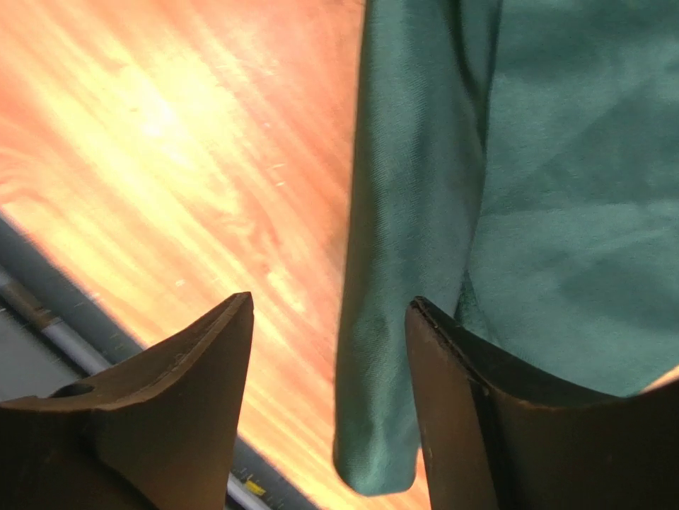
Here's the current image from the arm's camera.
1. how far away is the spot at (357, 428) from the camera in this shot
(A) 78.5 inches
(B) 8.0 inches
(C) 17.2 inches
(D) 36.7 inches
B
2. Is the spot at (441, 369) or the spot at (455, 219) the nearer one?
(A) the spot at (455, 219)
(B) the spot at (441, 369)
B
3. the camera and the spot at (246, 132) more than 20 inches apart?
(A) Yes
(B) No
B
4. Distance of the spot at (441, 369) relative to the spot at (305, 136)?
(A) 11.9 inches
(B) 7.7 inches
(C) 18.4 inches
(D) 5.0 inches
D
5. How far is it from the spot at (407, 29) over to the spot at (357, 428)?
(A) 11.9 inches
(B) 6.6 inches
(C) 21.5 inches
B
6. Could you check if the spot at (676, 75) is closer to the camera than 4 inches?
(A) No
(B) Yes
A
